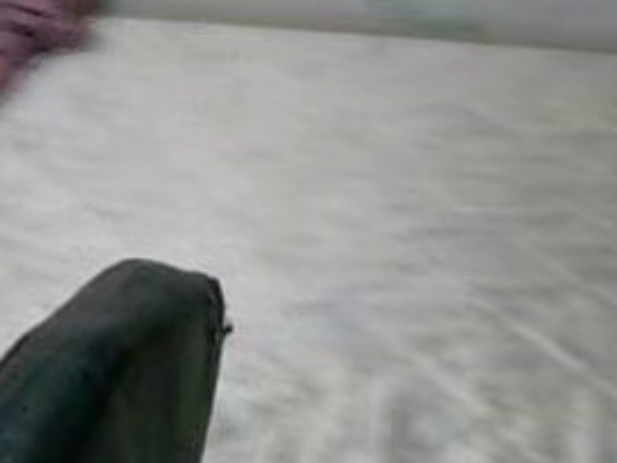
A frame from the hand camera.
- Of the spot at x=261, y=143 and the spot at x=67, y=252, is the latter farther from the camera?
- Nope
- Given the spot at x=171, y=169 and the spot at x=235, y=259, return the one farther from the camera.
- The spot at x=171, y=169
- At what distance from the camera does the spot at x=523, y=328 appear? Roughly is fine.
- 736 millimetres
- How far is the spot at x=431, y=243 from where the picture was taken? Roughly is fine.
- 852 millimetres
